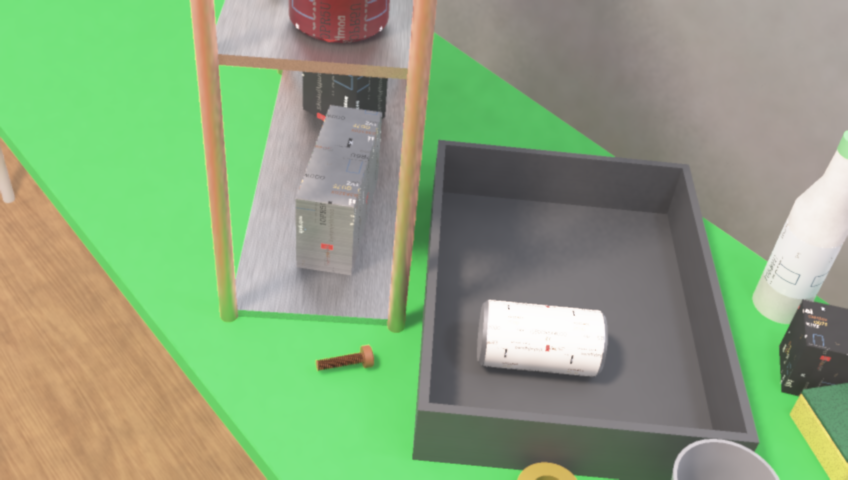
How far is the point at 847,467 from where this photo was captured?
859mm

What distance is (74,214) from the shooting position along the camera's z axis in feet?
3.52

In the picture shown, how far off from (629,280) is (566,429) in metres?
0.29

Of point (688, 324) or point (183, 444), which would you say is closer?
point (688, 324)

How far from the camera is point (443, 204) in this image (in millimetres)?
1135

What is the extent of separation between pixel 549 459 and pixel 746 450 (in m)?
0.17

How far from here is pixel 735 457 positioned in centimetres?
79.9

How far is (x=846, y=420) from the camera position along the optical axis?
88.9cm

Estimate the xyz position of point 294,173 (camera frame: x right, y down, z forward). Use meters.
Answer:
(-0.158, -0.081, 1.144)

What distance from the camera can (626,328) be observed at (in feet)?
3.30

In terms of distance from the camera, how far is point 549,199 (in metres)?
1.15

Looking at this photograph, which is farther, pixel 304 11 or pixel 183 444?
pixel 183 444

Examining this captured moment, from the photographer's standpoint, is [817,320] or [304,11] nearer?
[304,11]

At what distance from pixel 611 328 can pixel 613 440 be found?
198 millimetres

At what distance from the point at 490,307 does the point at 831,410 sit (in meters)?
0.34

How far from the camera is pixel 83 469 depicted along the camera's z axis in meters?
1.83

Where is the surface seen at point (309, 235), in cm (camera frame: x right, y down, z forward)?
(-12.1, -0.5, 98.9)

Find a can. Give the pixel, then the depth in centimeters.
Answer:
(542, 338), 90.8 centimeters
